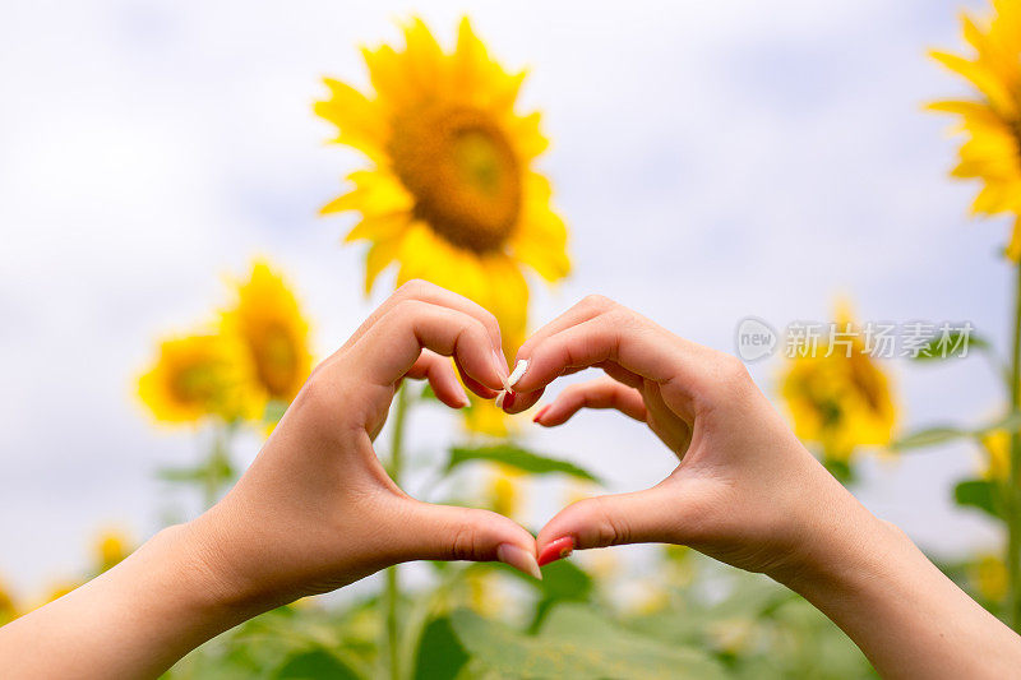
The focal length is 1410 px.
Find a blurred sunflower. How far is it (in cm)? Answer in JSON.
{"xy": [448, 174], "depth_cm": 106.0}
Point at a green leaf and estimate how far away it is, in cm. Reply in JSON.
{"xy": [517, 461], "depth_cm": 90.9}
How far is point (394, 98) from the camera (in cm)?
104.3
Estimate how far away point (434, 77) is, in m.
1.068
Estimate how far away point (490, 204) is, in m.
1.086
